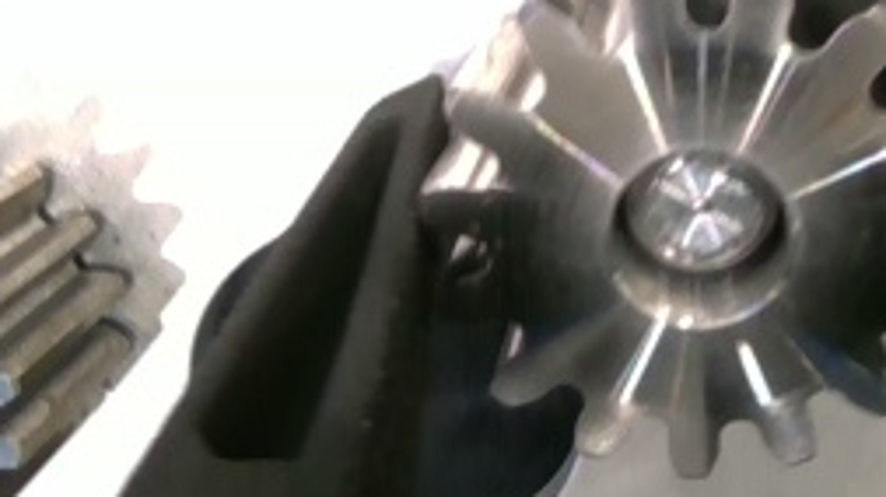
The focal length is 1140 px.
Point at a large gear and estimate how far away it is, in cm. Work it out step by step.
Pixel: (723, 229)
Edges: (581, 445), (793, 11)
Span in the image = sqrt((793 - 581)^2 + (445 - 11)^2) = 483 px
Physical span: about 4.3 cm
Distance from the camera = focal length * physical span / span in the image = 1140 * 4.3 / 483 = 10.1 cm
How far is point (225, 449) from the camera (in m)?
0.08
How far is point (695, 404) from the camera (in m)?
0.10
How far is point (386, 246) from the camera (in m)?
0.10
